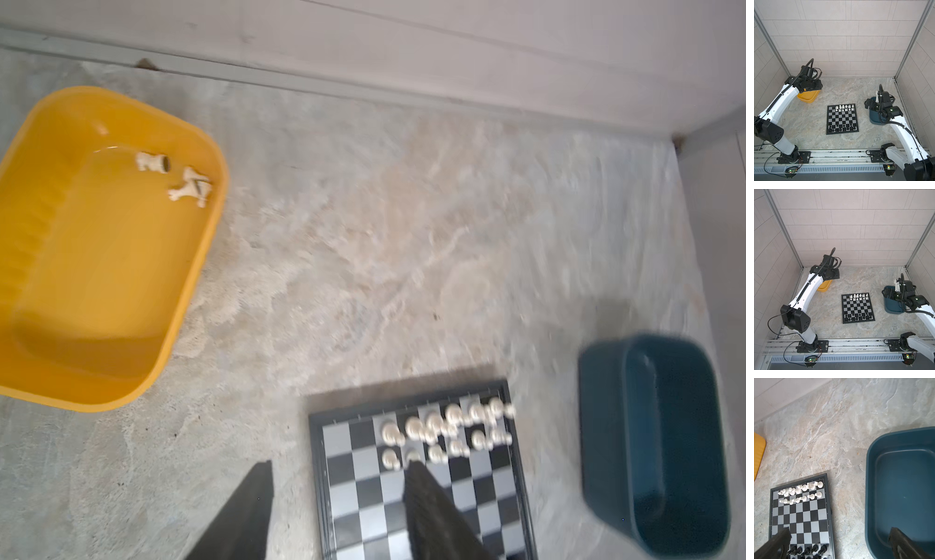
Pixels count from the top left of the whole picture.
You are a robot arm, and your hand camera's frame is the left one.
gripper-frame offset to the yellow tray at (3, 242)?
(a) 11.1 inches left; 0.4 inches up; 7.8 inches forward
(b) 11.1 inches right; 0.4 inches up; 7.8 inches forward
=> a
